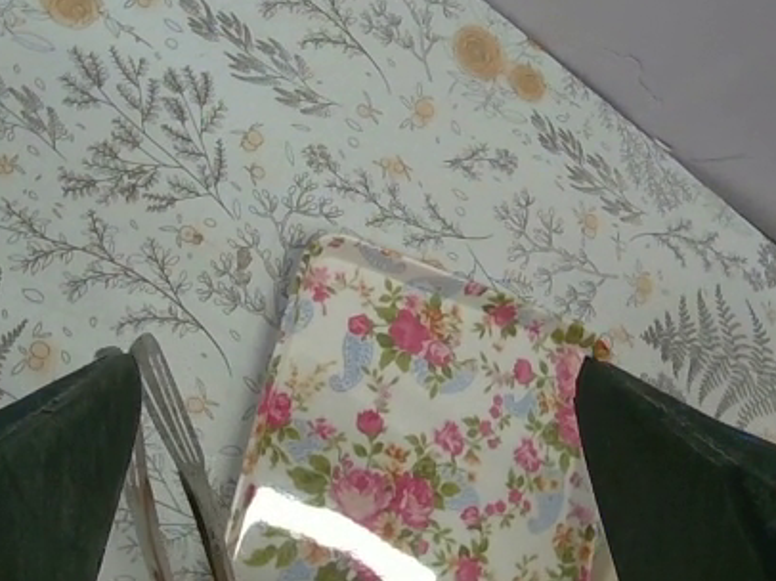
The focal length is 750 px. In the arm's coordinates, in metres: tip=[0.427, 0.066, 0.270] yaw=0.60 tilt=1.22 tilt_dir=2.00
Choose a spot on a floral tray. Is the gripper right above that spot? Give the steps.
Floral tray: at (411, 532)
Spot straight below the gripper: (151, 458)
Gap right in the picture ≈ 0.140 m
Gap up in the picture ≈ -0.035 m
Picture right, in the arm's axes = (cos(yaw), sin(yaw)) = (cos(0.60), sin(0.60)) = (0.825, 0.565)
Picture up, in the arm's axes = (-sin(yaw), cos(yaw)) = (-0.565, 0.825)
Move = gap right · picture right + gap up · picture up = 0.140 · (0.825, 0.565) + (-0.035) · (-0.565, 0.825) = (0.135, 0.050) m
Target = tip + move = (0.427, 0.066) + (0.135, 0.050) = (0.562, 0.116) m
Distance to move = √(0.135² + 0.050²) = 0.144 m
Lined up (within 0.02 m)? 0.144 ≥ 0.02, so no
